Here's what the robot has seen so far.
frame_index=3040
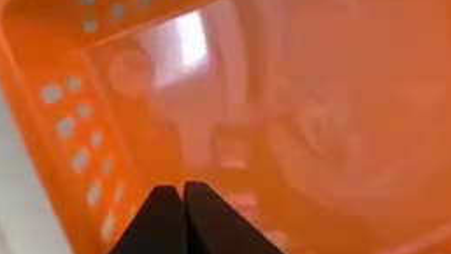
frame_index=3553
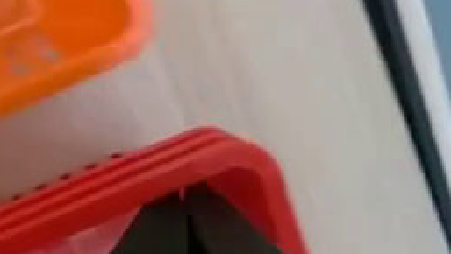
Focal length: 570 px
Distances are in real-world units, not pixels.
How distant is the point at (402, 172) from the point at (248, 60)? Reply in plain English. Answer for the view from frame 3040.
A string stretched from the point at (248, 60) to the point at (402, 172) would measure 7.2 cm.
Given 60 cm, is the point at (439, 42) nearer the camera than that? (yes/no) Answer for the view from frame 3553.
no
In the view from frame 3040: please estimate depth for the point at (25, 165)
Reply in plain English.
The range from the camera to the point at (25, 165) is 18.9 cm.
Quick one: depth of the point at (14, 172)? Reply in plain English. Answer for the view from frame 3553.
The estimated depth of the point at (14, 172) from the camera is 15.7 cm.
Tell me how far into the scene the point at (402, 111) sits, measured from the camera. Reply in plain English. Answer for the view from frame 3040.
The camera depth at the point at (402, 111) is 21.9 cm.
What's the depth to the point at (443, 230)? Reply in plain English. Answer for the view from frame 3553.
Looking through the camera, the point at (443, 230) is about 21.9 cm away.
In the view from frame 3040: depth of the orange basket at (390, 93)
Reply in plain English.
The picture puts the orange basket at (390, 93) at a depth of 21.6 cm.
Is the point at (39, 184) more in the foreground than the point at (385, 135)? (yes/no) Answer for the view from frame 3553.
yes
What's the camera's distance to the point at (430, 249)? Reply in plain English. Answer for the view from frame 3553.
Measured from the camera, the point at (430, 249) is 21.6 cm away.
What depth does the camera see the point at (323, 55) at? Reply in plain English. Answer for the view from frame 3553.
The point at (323, 55) is at a depth of 19.0 cm.
